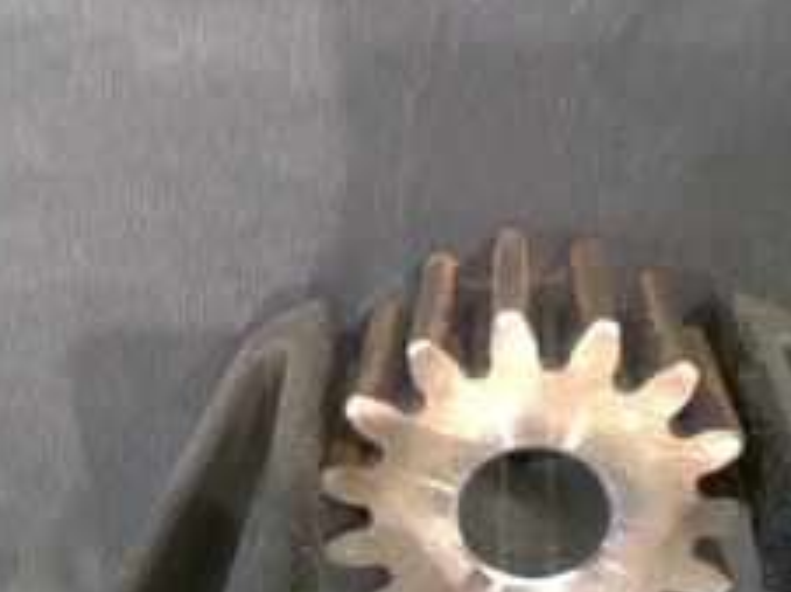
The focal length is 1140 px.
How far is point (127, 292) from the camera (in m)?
0.129
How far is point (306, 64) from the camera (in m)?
0.116
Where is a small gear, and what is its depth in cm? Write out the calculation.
Pixel: (530, 425)
Edge pixels: (348, 405), (741, 517)
Span in pixels = sqrt((741 - 348)**2 + (517 - 405)**2) = 409 px
Actual span ~ 3.9 cm
Depth = focal length * actual span / span in pixels = 1140 * 3.9 / 409 = 10.9 cm
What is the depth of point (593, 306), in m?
0.105
